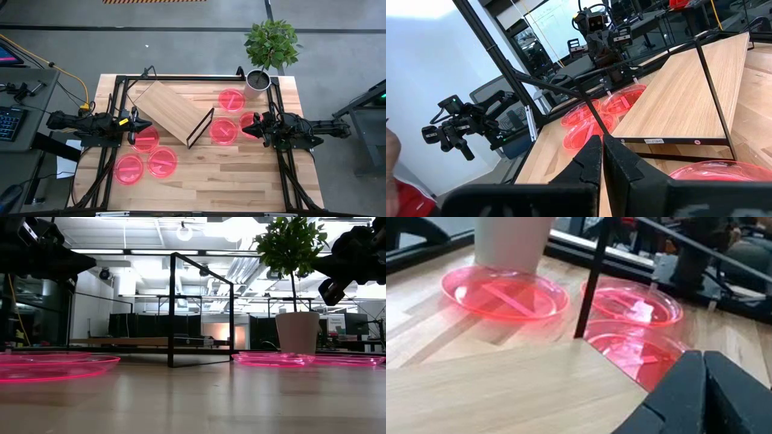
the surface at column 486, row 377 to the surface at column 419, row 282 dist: 28.6 centimeters.
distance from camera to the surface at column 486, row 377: 35.3 centimeters.
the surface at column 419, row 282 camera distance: 59.0 centimeters.
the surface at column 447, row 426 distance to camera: 29.8 centimeters.
